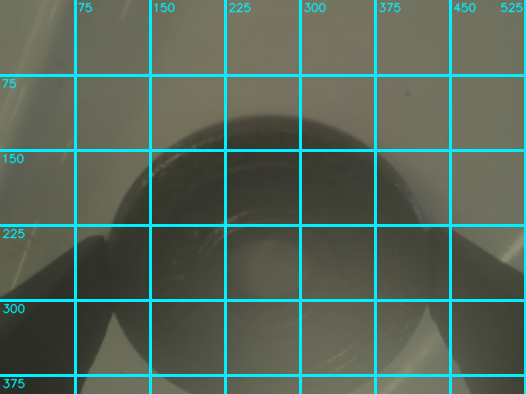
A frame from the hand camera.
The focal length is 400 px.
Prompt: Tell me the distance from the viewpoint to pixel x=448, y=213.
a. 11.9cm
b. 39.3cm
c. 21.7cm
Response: a.

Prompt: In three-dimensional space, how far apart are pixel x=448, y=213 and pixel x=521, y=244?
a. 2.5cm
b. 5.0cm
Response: a.

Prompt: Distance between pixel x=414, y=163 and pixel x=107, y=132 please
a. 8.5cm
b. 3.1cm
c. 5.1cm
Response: a.

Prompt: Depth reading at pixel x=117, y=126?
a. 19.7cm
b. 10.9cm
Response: b.

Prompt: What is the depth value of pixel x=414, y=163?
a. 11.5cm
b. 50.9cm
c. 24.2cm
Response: a.

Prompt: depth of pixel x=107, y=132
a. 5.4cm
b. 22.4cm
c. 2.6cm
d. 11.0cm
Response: d.

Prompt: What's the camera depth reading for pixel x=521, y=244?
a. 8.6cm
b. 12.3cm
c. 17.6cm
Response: b.

